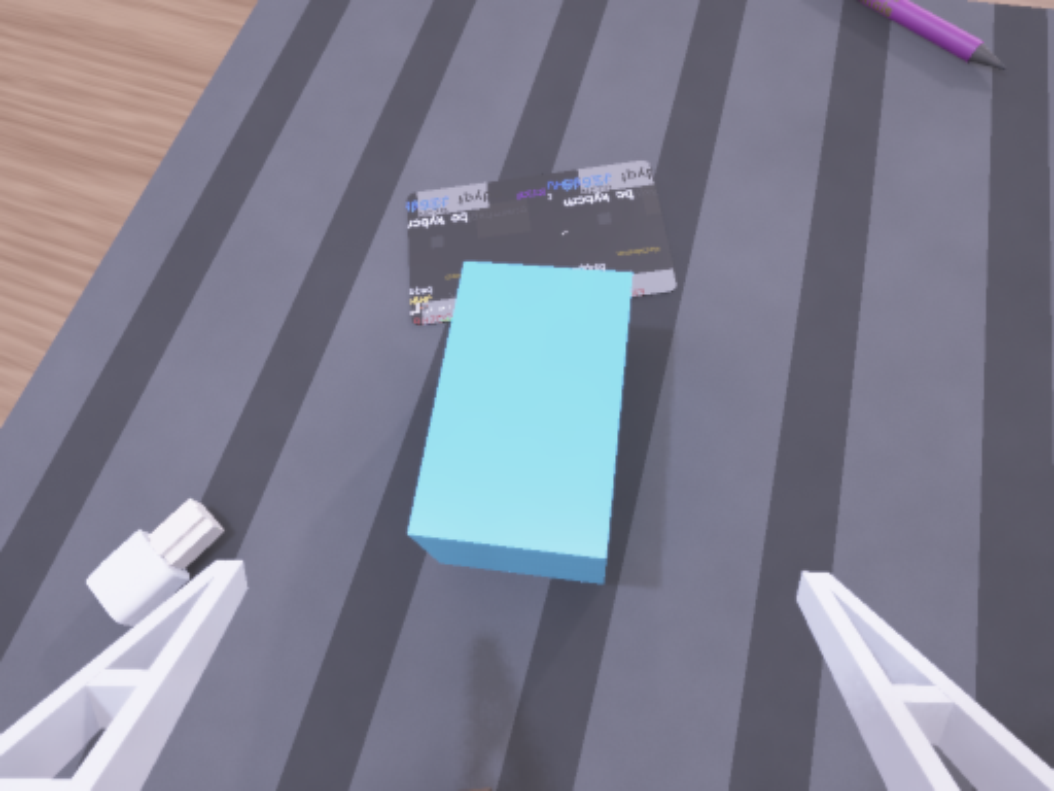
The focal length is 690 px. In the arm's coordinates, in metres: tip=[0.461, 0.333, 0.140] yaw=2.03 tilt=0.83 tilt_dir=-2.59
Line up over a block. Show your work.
Block: pixel (525, 423)
Where the gripper would land if it went straight down: (550, 627)
Error right in the image ~ -0.004 m
Error up in the image ~ 0.043 m
Image right, in the arm's axes = (cos(yaw), sin(yaw)) = (cos(2.03), sin(2.03)) = (-0.443, 0.896)
Image up, in the arm's axes = (-sin(yaw), cos(yaw)) = (-0.896, -0.443)
Move = error right * image right + error up * image up = -0.004 * (-0.443, 0.896) + 0.043 * (-0.896, -0.443) = (-0.037, -0.023) m
Goal = tip + move = (0.461, 0.333) + (-0.037, -0.023) = (0.424, 0.310) m
Distance to move = sqrt((-0.037)**2 + (-0.023)**2) = 0.044 m
Lined up before moving (within 0.02 m)? 0.044 >= 0.02, so no
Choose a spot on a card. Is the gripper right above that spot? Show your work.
Card: pixel (538, 231)
Where the gripper would land if it went straight down: (550, 627)
Error right in the image ~ -0.005 m
Error up in the image ~ 0.127 m
Image right, in the arm's axes = (cos(yaw), sin(yaw)) = (cos(2.03), sin(2.03)) = (-0.443, 0.896)
Image up, in the arm's axes = (-sin(yaw), cos(yaw)) = (-0.896, -0.443)
Move = error right * image right + error up * image up = -0.005 * (-0.443, 0.896) + 0.127 * (-0.896, -0.443) = (-0.112, -0.061) m
Goal = tip + move = (0.461, 0.333) + (-0.112, -0.061) = (0.349, 0.272) m
Distance to move = sqrt((-0.112)**2 + (-0.061)**2) = 0.128 m
Lined up (within 0.02 m)? 0.128 >= 0.02, so no
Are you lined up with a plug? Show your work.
Plug: pixel (153, 565)
Where the gripper would land if it went straight down: (550, 627)
Error right in the image ~ -0.107 m
Error up in the image ~ 0.014 m
Image right, in the arm's axes = (cos(yaw), sin(yaw)) = (cos(2.03), sin(2.03)) = (-0.443, 0.896)
Image up, in the arm's axes = (-sin(yaw), cos(yaw)) = (-0.896, -0.443)
Move = error right * image right + error up * image up = -0.107 * (-0.443, 0.896) + 0.014 * (-0.896, -0.443) = (0.035, -0.102) m
Goal = tip + move = (0.461, 0.333) + (0.035, -0.102) = (0.496, 0.231) m
Distance to move = sqrt(0.035**2 + (-0.102)**2) = 0.108 m
Lined up (within 0.02 m)? 0.108 >= 0.02, so no
